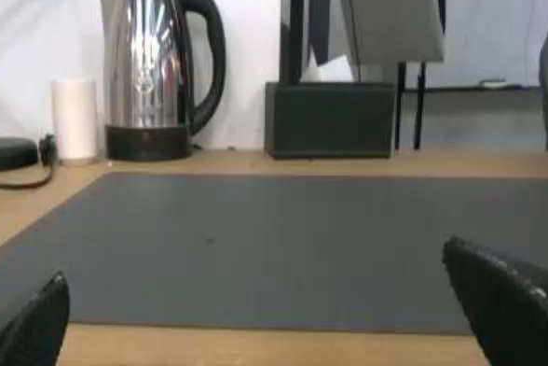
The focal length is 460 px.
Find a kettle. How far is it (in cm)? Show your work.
Location: (152, 115)
Endpoints: (104, 63), (226, 63)
Size in the image = 226 - 104 = 122 px
Actual size ~ 20.3 cm
Depth = focal length * actual size / size in the image = 460 * 20.3 / 122 = 76.5 cm
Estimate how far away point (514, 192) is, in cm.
51.4
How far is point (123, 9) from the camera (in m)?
0.712
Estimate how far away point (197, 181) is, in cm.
58.3
